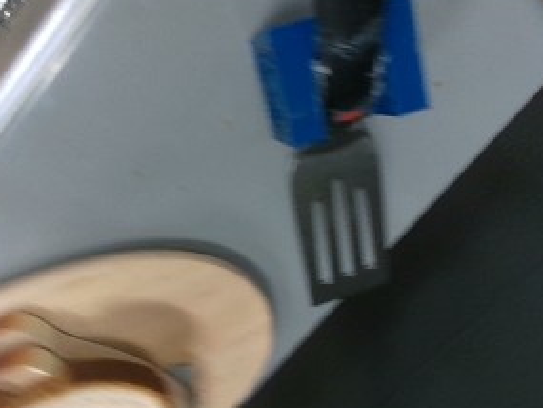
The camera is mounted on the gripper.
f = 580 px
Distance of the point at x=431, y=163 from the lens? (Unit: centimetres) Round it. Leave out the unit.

27

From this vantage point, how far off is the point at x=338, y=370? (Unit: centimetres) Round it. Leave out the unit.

47

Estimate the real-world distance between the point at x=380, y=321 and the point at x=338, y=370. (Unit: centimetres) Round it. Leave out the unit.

5

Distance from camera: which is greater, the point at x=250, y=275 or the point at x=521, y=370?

point at x=521, y=370

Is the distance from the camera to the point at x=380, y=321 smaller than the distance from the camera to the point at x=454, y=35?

nope

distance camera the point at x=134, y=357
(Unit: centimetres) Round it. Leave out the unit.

24

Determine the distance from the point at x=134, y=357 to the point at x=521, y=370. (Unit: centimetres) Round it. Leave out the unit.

25

